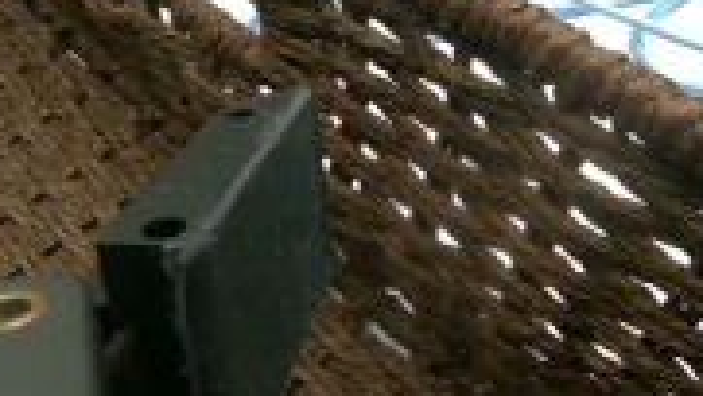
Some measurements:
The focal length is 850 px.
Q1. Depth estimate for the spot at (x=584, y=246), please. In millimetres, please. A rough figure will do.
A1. about 144 millimetres

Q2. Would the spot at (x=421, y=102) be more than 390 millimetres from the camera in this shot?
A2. no

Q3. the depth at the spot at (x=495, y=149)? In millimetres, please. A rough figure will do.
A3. about 153 millimetres

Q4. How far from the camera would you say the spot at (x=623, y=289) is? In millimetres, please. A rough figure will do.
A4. about 141 millimetres

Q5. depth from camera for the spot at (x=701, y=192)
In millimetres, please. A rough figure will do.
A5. about 117 millimetres

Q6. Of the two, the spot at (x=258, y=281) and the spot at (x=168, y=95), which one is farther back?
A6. the spot at (x=168, y=95)

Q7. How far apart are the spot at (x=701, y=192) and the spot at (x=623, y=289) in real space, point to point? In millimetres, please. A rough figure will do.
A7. about 29 millimetres

